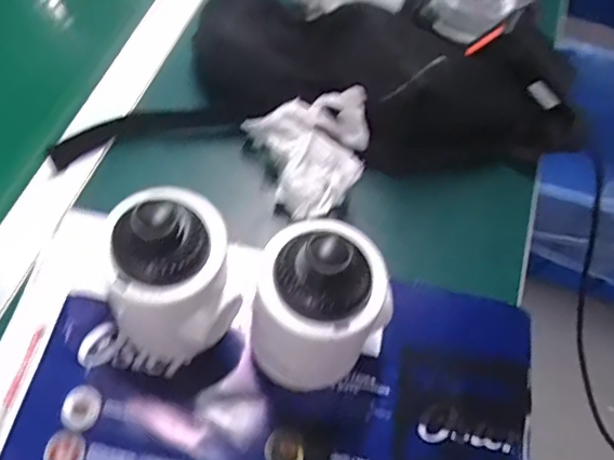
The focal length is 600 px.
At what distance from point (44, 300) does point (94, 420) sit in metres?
0.09

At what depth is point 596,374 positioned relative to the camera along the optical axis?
1.16 metres

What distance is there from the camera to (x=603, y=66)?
81.9 cm

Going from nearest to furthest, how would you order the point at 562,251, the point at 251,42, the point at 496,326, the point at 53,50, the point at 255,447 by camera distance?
the point at 255,447 < the point at 496,326 < the point at 251,42 < the point at 53,50 < the point at 562,251

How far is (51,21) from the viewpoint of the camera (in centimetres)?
57.5

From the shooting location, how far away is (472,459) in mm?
390

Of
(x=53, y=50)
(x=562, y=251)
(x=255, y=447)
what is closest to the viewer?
(x=255, y=447)

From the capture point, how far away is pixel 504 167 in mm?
504

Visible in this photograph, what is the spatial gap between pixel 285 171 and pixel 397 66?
110 millimetres

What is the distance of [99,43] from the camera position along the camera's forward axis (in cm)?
59.4

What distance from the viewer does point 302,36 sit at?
0.47 m

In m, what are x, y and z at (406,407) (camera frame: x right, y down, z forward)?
(0.066, 0.118, 0.403)

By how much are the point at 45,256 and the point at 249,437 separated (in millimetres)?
194

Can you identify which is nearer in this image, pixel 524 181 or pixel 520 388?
pixel 520 388

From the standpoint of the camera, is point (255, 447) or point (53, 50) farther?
point (53, 50)

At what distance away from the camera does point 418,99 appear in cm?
44.6

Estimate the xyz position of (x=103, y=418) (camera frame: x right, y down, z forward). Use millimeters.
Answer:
(-130, 120, 378)

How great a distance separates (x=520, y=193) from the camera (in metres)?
0.50

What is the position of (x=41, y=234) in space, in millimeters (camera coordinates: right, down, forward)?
(-194, 4, 432)

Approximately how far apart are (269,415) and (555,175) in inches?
29.49

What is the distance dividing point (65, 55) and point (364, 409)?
0.45 m

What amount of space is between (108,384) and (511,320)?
28.2cm

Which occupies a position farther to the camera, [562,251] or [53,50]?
[562,251]
